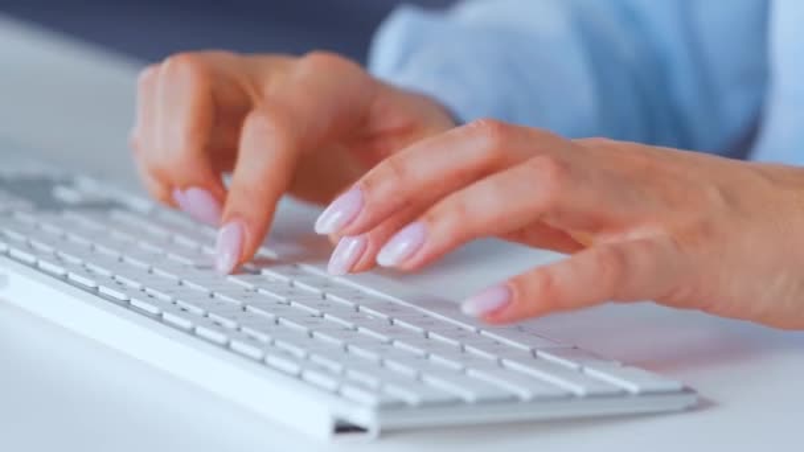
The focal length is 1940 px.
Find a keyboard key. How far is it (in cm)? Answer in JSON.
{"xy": [562, 377], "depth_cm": 53.3}
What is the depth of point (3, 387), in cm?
54.9
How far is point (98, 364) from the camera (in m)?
0.569
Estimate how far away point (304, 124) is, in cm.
72.0
